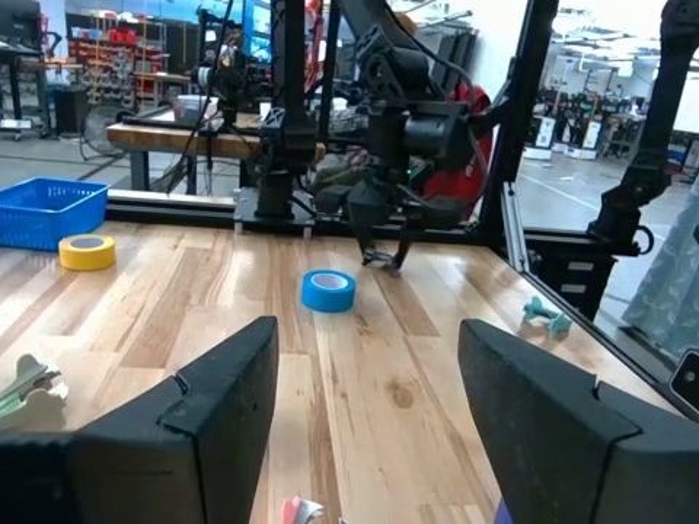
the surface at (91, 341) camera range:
419 mm
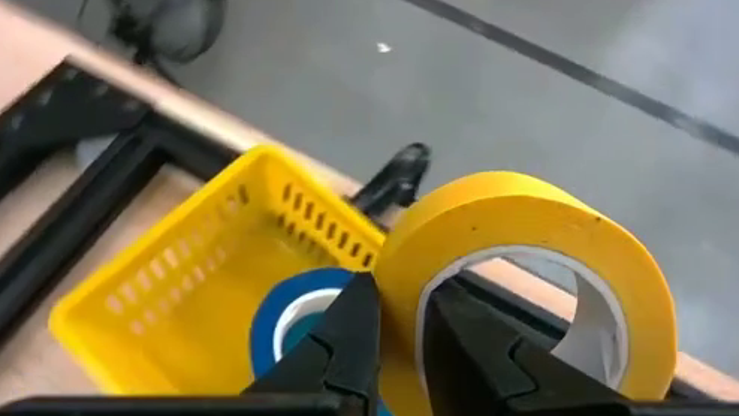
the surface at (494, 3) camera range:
1742 mm
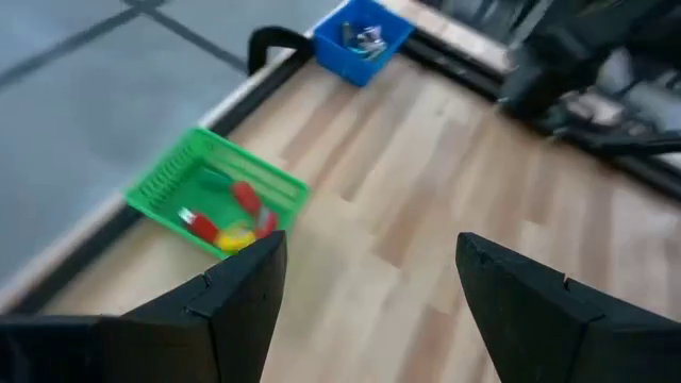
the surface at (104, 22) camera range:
1672 mm
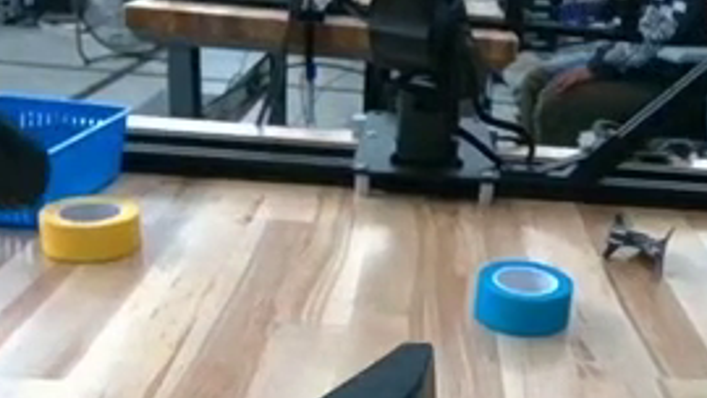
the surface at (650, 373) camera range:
474 mm
